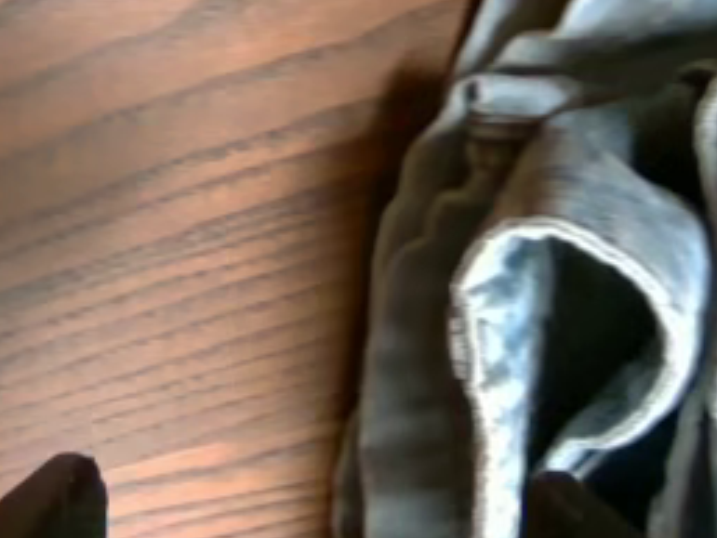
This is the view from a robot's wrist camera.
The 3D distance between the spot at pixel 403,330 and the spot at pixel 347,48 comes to 70 mm.
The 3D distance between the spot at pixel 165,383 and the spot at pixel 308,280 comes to 43 mm.
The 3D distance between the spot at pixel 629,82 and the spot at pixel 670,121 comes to 23 mm.
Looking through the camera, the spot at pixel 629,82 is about 225 mm away.
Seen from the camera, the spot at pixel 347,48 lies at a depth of 211 mm.
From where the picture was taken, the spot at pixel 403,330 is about 228 mm away.
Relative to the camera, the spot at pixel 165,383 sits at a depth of 226 mm.
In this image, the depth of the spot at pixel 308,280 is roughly 231 mm.
